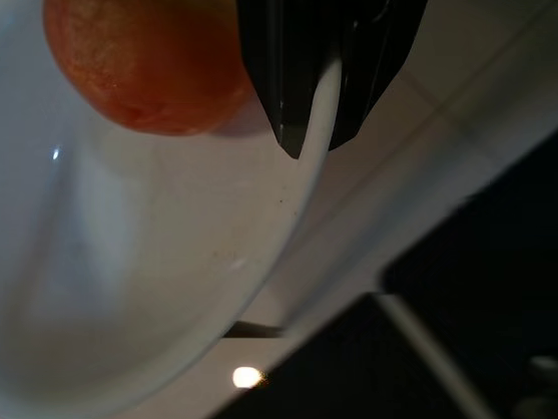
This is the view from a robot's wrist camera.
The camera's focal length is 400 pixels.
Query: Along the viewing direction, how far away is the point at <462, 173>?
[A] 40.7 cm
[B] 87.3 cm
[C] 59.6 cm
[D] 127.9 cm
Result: [B] 87.3 cm
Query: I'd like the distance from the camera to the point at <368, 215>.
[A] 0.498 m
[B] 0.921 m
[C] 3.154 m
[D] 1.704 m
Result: [B] 0.921 m
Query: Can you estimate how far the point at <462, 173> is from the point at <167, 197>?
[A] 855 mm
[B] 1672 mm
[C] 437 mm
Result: [A] 855 mm
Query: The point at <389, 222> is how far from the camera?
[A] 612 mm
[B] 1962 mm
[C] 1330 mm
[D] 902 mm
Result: [D] 902 mm
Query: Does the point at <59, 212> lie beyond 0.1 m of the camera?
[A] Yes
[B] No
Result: [A] Yes
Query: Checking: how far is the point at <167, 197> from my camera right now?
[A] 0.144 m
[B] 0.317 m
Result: [A] 0.144 m
